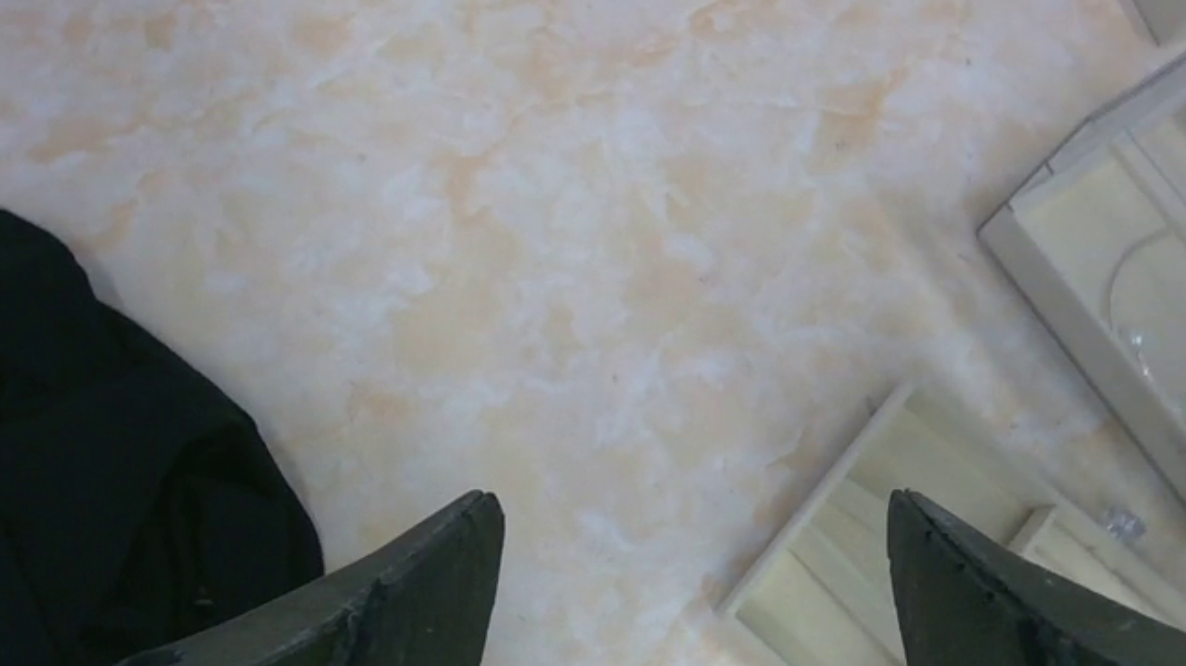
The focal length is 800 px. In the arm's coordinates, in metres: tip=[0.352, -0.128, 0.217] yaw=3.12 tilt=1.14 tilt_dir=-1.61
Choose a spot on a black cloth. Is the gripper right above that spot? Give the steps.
Black cloth: pixel (65, 464)
Going straight down, the gripper lands at: (670, 577)
Gap right in the picture ≈ -0.214 m
Gap up in the picture ≈ 0.032 m
Picture right, in the arm's axes = (cos(yaw), sin(yaw)) = (cos(3.12), sin(3.12)) = (-1.000, 0.022)
Picture up, in the arm's axes = (-sin(yaw), cos(yaw)) = (-0.022, -1.000)
Move = gap right × picture right + gap up × picture up = -0.214 × (-1.000, 0.022) + 0.032 × (-0.022, -1.000) = (0.213, -0.037) m
Target = tip + move = (0.352, -0.128) + (0.213, -0.037) = (0.565, -0.165) m
Length of the move = √(0.213² + (-0.037)²) = 0.216 m
Lined up (within 0.02 m)? 0.216 ≥ 0.02, so no
